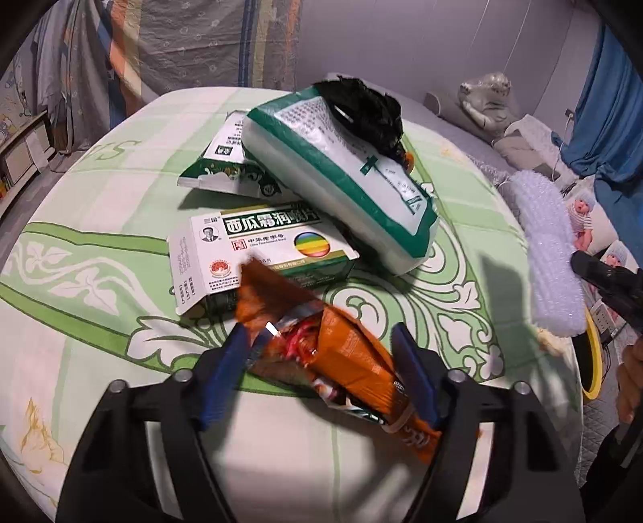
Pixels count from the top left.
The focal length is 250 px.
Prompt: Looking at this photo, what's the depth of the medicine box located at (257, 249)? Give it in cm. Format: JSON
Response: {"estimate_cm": 14.3}

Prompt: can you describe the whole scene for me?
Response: a round table covered with a green and white floral cloth holds two green and white bags, a printed box and a crinkled orange wrapper. black gripper jaws with blue tips reach in from the bottom of the view. behind the table there's a grey couch with cushions, a blue curtain on the right and a patterned grey fabric with stripes on the left.

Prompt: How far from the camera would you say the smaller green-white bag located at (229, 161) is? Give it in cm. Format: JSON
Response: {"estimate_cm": 18.3}

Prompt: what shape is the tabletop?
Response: round

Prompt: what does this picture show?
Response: a gripper reaches toward a few packages, including an orange wrapper and a white and green box, on a round table with a patterned cloth.

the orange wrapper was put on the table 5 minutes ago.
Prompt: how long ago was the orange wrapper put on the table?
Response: 5 minutes ago

